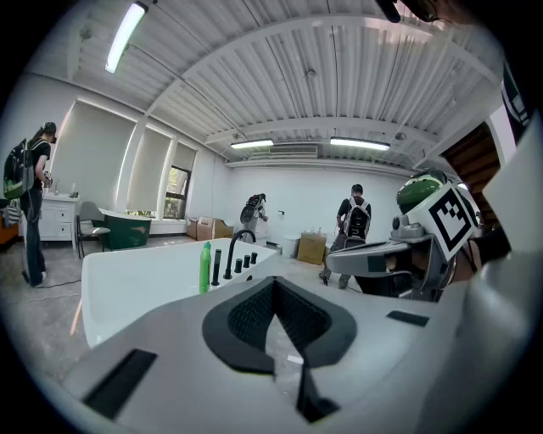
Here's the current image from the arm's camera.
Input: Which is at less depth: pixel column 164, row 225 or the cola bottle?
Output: I don't see a cola bottle.
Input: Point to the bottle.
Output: column 205, row 268
